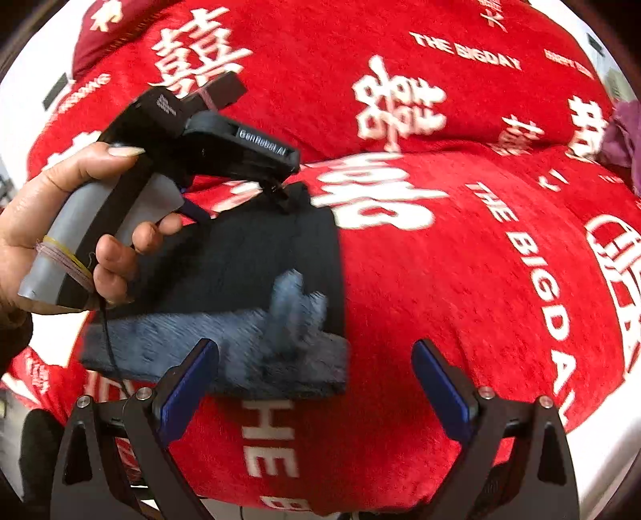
**Question:** Where in the image do you see a red blanket, and how far from the camera (in centimeters)?
**Answer:** (x=441, y=280), 19.0 centimeters

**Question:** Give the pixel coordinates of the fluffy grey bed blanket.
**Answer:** No fluffy grey bed blanket visible.

**Question:** What depth does the camera see the surface at (x=327, y=68) at? [centimeters] Digits only.
**Answer:** 34.3

